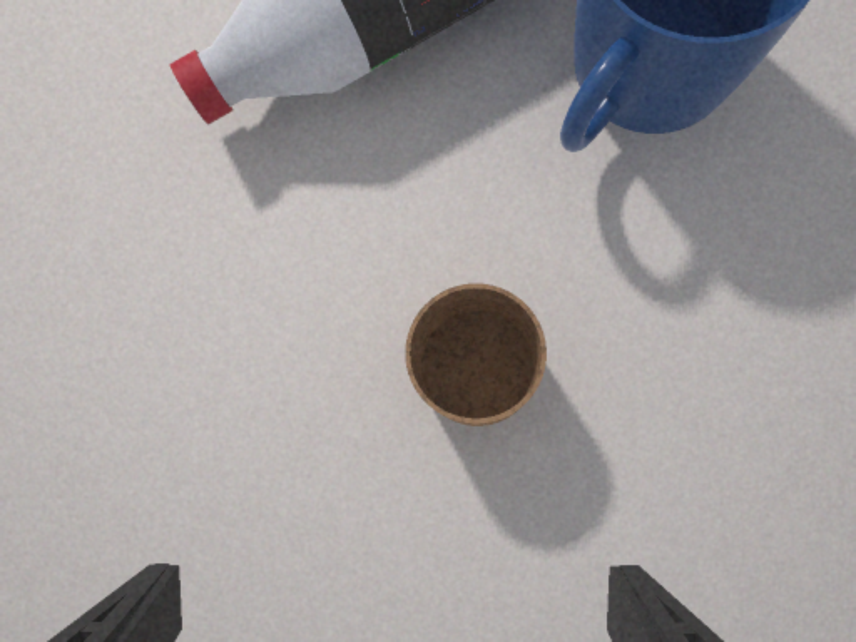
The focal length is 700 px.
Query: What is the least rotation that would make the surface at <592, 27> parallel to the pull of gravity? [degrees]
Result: About 2°.
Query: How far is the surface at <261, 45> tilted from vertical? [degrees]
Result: About 54°.
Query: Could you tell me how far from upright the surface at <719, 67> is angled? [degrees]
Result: About 2°.
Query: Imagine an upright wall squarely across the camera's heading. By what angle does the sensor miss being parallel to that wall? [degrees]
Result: About 79°.
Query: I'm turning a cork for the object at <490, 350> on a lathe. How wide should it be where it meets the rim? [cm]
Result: About 5.0 cm.
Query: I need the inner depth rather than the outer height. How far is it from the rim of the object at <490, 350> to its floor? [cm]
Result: About 4.8 cm.
